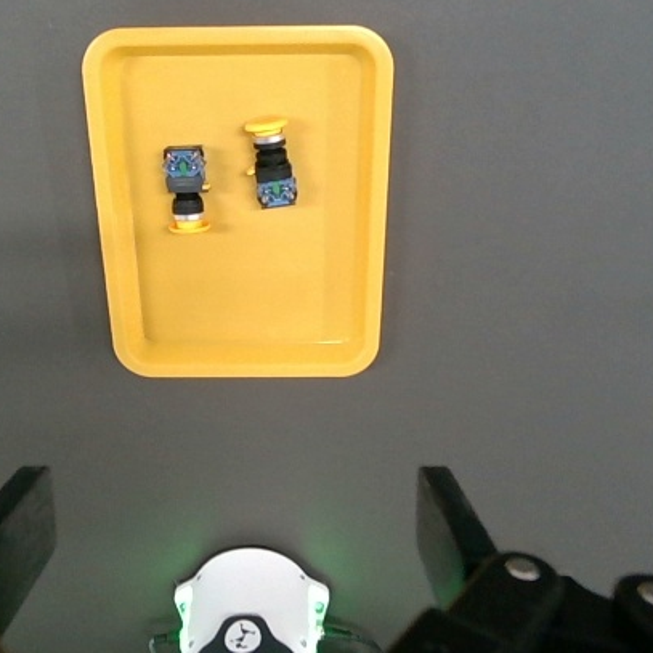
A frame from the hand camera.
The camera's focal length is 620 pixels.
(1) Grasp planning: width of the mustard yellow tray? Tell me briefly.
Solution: 26.5 cm wide.
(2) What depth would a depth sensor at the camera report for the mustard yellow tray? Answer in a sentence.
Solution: It's about 63.2 cm away.
